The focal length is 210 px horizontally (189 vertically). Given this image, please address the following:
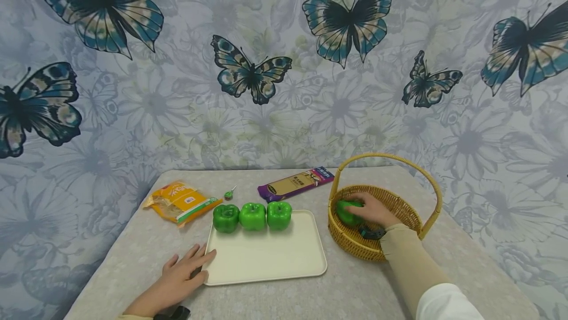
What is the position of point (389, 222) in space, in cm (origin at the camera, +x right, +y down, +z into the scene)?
(23.9, 17.1, 51.2)

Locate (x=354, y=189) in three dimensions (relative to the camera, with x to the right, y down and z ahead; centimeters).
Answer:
(20.5, 11.1, 68.5)

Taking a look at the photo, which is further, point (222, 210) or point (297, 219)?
point (297, 219)

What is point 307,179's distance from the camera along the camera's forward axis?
0.776 metres

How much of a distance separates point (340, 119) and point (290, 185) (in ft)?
1.063

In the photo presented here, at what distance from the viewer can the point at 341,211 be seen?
0.613m

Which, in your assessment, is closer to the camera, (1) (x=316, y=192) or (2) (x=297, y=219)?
(2) (x=297, y=219)

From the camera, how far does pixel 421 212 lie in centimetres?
69.8

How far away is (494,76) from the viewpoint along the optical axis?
531 mm

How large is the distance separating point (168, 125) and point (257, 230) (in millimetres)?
486

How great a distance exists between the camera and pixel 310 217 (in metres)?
0.650

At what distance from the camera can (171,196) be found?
2.110ft

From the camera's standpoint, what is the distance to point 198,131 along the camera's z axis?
0.750 m

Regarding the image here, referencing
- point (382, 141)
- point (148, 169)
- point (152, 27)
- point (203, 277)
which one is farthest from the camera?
point (382, 141)

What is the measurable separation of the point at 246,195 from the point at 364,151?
1.675ft

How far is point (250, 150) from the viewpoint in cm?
83.8

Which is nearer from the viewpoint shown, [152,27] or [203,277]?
[203,277]

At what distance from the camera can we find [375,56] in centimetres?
65.5

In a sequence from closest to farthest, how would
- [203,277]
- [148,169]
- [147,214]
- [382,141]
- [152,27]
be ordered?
[203,277] < [152,27] < [147,214] < [148,169] < [382,141]

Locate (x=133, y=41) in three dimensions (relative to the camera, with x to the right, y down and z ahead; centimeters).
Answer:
(-40.9, -34.1, 55.5)

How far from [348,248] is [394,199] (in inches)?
9.12

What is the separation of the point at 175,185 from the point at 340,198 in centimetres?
52.3

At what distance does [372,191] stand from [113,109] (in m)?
0.802
